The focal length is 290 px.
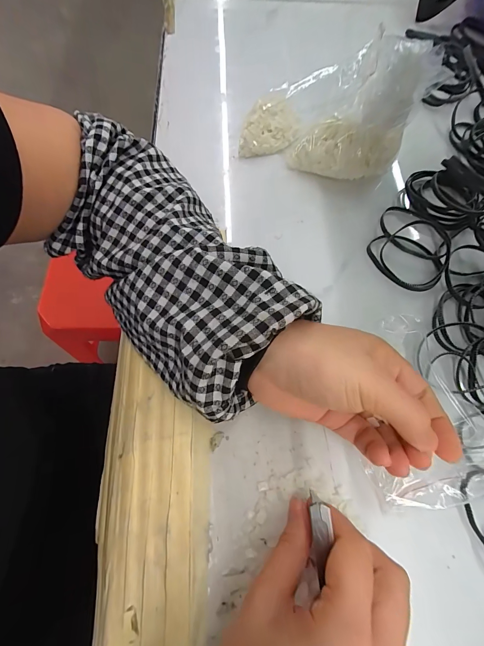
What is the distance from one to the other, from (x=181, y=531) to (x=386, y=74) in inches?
14.10

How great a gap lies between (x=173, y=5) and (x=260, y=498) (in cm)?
60.0

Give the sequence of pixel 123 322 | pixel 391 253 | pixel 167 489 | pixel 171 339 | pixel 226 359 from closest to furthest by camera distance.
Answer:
1. pixel 226 359
2. pixel 171 339
3. pixel 167 489
4. pixel 123 322
5. pixel 391 253

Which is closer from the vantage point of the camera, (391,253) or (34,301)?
(391,253)

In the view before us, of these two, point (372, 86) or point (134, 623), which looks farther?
point (372, 86)

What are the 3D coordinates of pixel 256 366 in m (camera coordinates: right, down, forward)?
(0.008, 0.025, 0.163)

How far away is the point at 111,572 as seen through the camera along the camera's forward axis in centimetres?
17.9

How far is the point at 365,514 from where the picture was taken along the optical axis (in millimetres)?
196

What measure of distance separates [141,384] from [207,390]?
8.5 centimetres

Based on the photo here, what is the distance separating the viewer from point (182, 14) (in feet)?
1.291

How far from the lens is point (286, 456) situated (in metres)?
0.209

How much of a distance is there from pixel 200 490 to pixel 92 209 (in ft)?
0.698

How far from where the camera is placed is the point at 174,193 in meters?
0.207

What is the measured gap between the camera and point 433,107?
0.337m

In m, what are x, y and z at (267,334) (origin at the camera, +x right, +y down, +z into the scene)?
(0.012, 0.006, 0.142)

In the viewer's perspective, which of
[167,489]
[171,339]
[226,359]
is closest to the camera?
[226,359]

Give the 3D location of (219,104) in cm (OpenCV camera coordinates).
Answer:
(-2.6, -25.8, 34.1)

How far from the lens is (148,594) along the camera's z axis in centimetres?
17.6

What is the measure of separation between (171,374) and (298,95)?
296mm

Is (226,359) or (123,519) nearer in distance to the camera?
(226,359)

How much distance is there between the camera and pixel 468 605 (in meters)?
0.184

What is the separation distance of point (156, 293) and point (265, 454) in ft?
0.450

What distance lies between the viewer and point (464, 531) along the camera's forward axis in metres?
0.196
